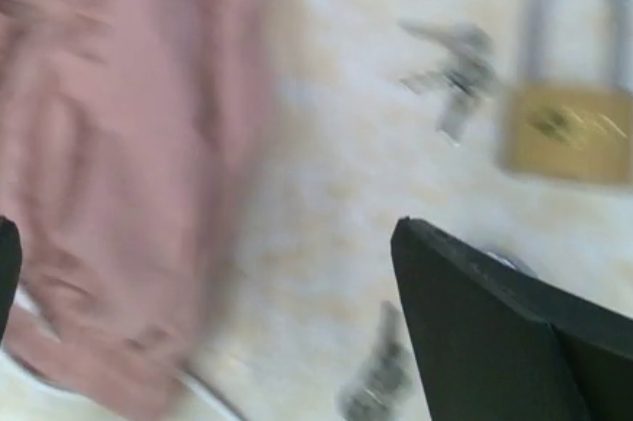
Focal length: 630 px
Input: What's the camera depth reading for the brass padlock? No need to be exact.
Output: Approximately 12 inches
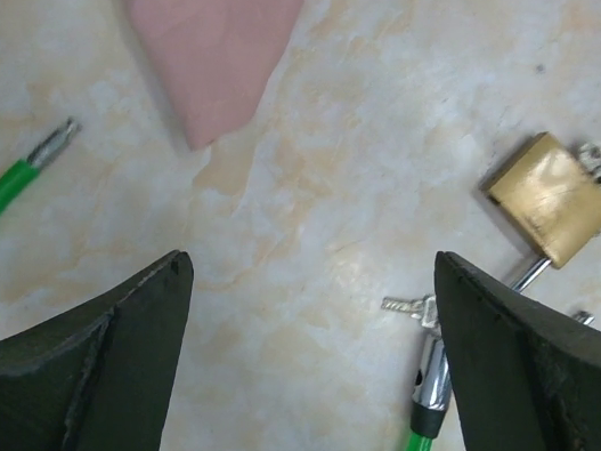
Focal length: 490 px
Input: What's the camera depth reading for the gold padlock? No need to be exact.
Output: Approximately 11 inches
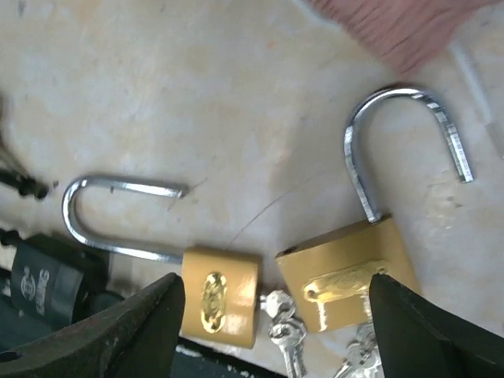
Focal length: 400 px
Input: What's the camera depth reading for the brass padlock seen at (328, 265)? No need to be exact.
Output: Approximately 8 inches
